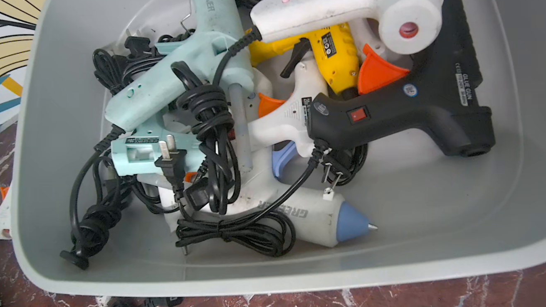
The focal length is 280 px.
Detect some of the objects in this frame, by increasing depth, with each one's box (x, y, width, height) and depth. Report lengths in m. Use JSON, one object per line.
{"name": "white glue gun", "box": [158, 147, 219, 100], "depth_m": 0.223}
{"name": "white glue gun", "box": [248, 53, 80, 104], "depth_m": 0.244}
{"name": "light blue glue gun", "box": [111, 112, 93, 64], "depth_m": 0.258}

